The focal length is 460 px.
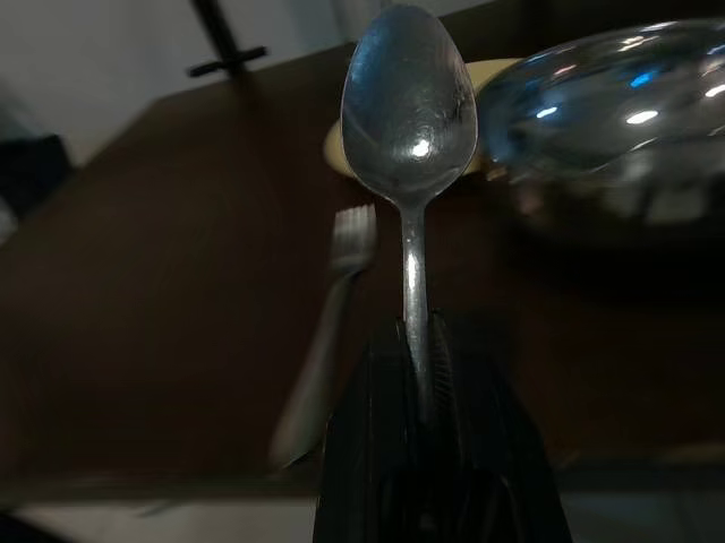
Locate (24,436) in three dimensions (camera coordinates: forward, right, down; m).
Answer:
(0.277, -0.202, 0.101)

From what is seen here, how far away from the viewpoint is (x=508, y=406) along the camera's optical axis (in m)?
0.075

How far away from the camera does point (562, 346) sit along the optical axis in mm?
209

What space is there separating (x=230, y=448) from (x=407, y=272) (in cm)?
16.1

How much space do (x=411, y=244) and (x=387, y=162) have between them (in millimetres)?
27

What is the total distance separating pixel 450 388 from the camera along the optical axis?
0.256ft

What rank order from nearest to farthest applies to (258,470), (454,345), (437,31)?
(454,345) < (437,31) < (258,470)

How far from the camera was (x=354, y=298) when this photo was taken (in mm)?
278

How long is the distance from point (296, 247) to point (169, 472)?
0.169 m

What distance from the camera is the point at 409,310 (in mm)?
98

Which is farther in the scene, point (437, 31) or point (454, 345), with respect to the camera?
point (437, 31)

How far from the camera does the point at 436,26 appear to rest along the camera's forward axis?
14.1 centimetres

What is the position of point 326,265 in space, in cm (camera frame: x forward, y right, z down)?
(31.1, -2.4, -0.2)

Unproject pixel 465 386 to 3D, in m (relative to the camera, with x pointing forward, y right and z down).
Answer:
(0.078, 0.017, 0.020)

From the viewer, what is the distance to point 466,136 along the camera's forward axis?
12.6 centimetres

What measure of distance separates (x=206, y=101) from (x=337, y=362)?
28.81 inches

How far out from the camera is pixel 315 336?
0.867ft

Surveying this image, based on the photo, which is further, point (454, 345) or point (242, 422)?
point (242, 422)

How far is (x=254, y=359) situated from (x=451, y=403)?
0.679ft

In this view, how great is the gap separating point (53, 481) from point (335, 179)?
283 millimetres

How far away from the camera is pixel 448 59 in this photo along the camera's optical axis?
0.442 ft

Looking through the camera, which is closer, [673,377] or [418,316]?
[418,316]

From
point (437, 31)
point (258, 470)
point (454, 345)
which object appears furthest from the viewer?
point (258, 470)
